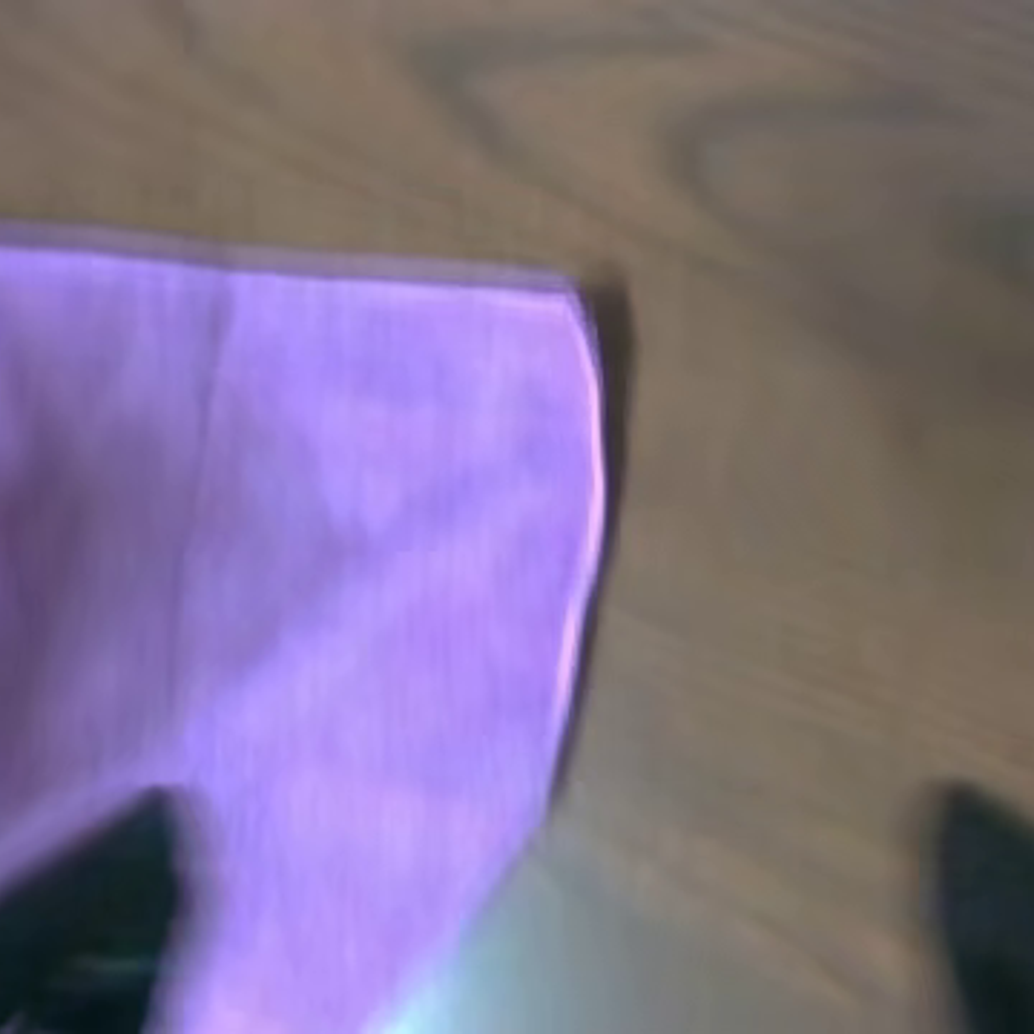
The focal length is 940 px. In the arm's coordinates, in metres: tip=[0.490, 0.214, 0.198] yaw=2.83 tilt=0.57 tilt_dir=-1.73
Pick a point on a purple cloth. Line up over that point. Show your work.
Purple cloth: pixel (185, 521)
Spot straight below the gripper: (608, 710)
Gap right in the image ≈ -0.145 m
Gap up in the image ≈ 0.062 m
Image right, in the arm's axes = (cos(yaw), sin(yaw)) = (cos(2.83), sin(2.83)) = (-0.952, 0.307)
Image up, in the arm's axes = (-sin(yaw), cos(yaw)) = (-0.307, -0.952)
Move = gap right × image right + gap up × image up = -0.145 × (-0.952, 0.307) + 0.062 × (-0.307, -0.952) = (0.119, -0.104) m
New position = tip + move = (0.490, 0.214) + (0.119, -0.104) = (0.609, 0.110) m
Length of the move = √(0.119² + (-0.104)²) = 0.158 m
Lined up before the move (within 0.02 m)? 0.158 ≥ 0.02, so no
